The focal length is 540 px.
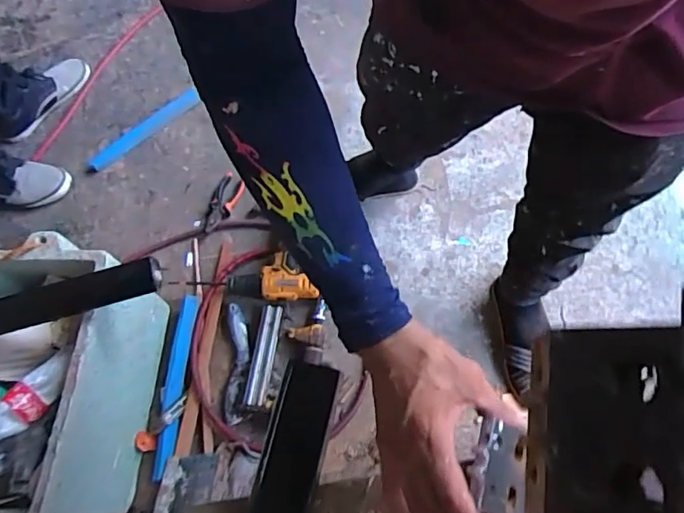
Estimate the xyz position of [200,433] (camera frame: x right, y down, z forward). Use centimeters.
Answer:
(-26.1, 32.7, 104.4)

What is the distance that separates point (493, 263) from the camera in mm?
1141

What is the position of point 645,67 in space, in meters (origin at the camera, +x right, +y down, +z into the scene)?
(0.263, -0.164, 0.438)

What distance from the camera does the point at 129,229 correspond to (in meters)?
1.216

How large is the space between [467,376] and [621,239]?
898mm

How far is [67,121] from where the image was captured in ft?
4.331

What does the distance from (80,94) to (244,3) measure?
1227mm

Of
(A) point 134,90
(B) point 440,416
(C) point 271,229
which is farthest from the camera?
(A) point 134,90

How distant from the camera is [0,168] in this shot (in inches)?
47.78

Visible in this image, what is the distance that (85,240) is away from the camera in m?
1.207

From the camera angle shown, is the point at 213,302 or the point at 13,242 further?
the point at 13,242

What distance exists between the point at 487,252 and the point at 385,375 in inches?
30.77

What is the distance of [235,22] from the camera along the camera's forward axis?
34.6 centimetres

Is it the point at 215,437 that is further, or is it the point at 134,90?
the point at 134,90

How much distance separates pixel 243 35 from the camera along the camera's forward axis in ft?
1.150

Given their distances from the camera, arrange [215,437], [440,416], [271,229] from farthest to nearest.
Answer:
[271,229]
[215,437]
[440,416]

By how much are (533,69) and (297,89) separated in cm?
23.3

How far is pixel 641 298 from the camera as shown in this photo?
109.5 centimetres

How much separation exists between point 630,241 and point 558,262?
400mm

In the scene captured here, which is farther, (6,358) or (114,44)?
(114,44)

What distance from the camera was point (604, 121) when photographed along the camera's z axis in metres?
0.507

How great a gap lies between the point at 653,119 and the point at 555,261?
0.394 m

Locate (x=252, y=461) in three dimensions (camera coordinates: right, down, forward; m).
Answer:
(-0.160, 0.371, 1.018)
